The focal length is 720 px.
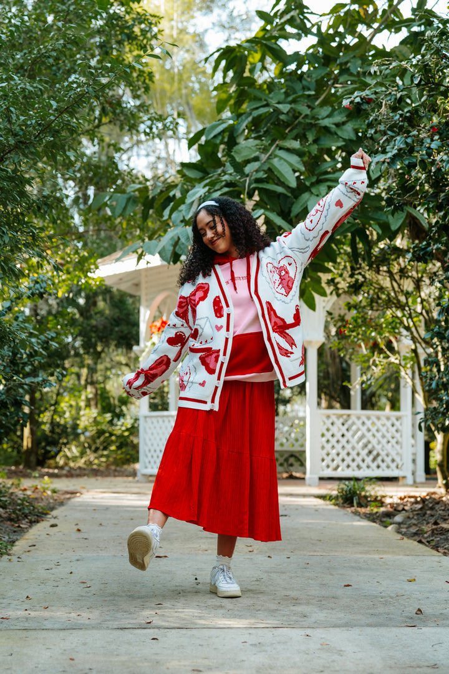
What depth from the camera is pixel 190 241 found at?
425 centimetres

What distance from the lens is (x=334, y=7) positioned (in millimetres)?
5148

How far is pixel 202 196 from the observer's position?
4488 millimetres

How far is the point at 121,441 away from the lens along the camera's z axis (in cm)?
1492

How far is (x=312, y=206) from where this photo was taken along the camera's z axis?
4.29 metres

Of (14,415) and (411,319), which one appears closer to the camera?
(14,415)

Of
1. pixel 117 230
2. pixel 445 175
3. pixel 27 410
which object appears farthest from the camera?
pixel 27 410

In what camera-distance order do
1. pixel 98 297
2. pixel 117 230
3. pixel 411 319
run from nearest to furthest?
pixel 411 319
pixel 117 230
pixel 98 297

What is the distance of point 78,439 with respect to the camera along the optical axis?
1490 cm

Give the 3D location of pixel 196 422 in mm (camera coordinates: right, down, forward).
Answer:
(-126, 388, 3254)

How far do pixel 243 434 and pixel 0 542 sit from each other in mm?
1991

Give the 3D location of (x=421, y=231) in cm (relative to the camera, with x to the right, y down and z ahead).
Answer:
(166, -88, 605)

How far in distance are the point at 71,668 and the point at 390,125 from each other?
3274 millimetres

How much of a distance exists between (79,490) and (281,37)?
20.5ft

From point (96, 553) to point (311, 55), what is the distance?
11.9ft

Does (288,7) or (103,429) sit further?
(103,429)

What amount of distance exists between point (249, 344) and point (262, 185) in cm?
144

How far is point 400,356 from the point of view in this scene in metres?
9.26

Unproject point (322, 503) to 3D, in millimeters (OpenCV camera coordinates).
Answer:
(1050, 1795, 7734)

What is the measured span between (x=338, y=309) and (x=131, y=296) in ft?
18.4

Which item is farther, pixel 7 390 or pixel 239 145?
pixel 7 390

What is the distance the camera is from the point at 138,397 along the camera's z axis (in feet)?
11.5

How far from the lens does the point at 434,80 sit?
4.18 meters
